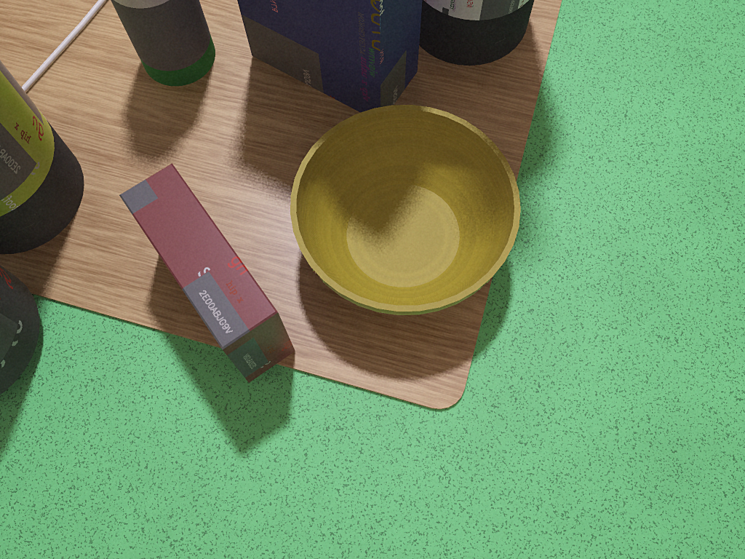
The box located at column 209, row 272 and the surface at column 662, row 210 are 0.25 m apart.
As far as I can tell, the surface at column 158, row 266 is 0.39 m from the camera.
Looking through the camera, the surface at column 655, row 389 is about 0.37 m away.
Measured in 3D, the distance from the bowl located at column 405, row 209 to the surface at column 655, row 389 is 0.16 m.
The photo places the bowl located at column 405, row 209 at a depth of 0.40 m.
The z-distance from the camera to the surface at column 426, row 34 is 0.43 m.
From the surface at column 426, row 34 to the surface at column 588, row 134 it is 0.11 m.
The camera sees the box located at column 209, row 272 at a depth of 0.32 m.
